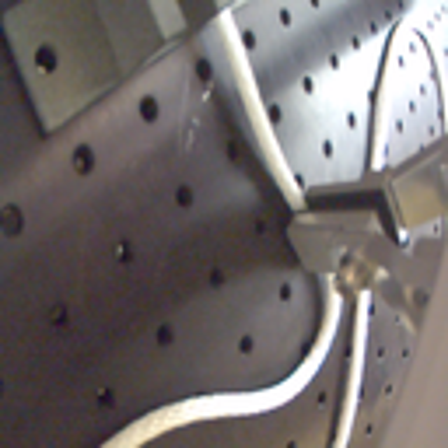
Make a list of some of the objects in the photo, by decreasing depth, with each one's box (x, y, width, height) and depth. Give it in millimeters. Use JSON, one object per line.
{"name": "white cable", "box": [368, 21, 80, 151], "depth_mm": 185}
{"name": "white cable", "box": [332, 290, 39, 158], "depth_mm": 173}
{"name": "white cable", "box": [217, 10, 87, 200], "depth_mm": 120}
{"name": "metal plate", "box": [0, 0, 413, 448], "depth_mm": 112}
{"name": "white cable", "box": [102, 276, 241, 172], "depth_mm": 108}
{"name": "metal bracket", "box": [4, 0, 227, 133], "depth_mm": 92}
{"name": "metal plate", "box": [4, 0, 115, 130], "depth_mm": 91}

